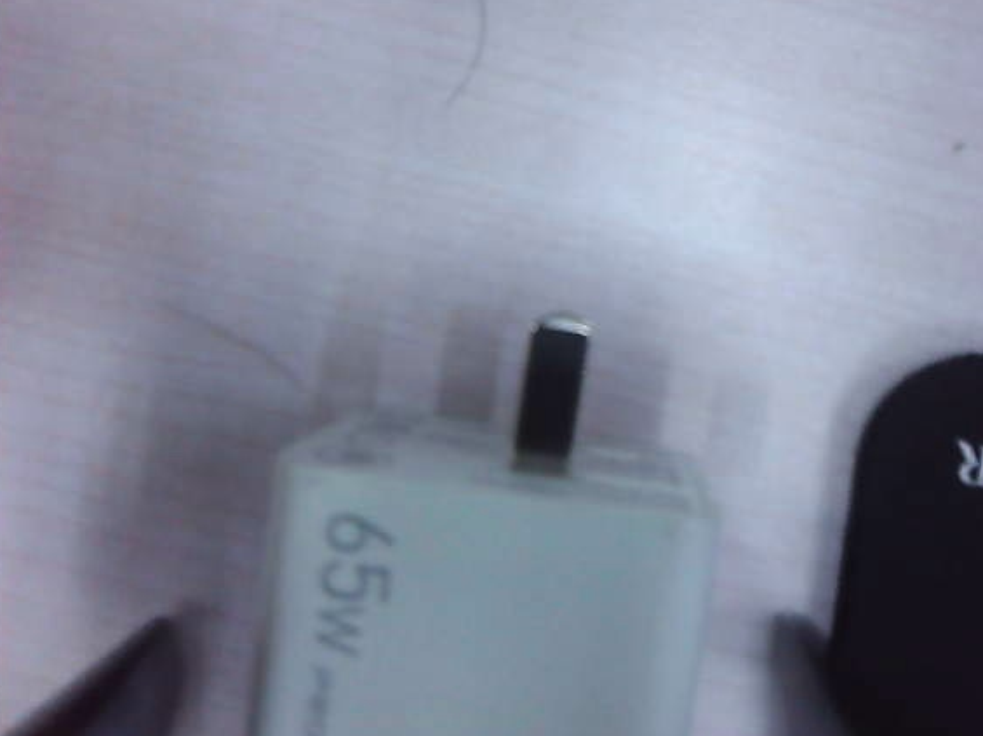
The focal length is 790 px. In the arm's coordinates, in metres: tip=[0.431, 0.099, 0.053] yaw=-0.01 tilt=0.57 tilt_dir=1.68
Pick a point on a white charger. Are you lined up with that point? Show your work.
White charger: at (472, 588)
Going straight down, the gripper lands at: (480, 628)
Error right in the image ≈ 0.002 m
Error up in the image ≈ 0.010 m
Image right, in the arm's axes = (cos(yaw), sin(yaw)) = (cos(-0.01), sin(-0.01)) = (1.000, -0.010)
Image up, in the arm's axes = (-sin(yaw), cos(yaw)) = (0.010, 1.000)
Move = error right * image right + error up * image up = 0.002 * (1.000, -0.010) + 0.010 * (0.010, 1.000) = (0.002, 0.010) m
Goal = tip + move = (0.431, 0.099) + (0.002, 0.010) = (0.433, 0.109) m
Distance to move = sqrt(0.002^2 + 0.010^2) = 0.010 m
Lined up (within 0.02 m)? 0.010 < 0.02, so yes
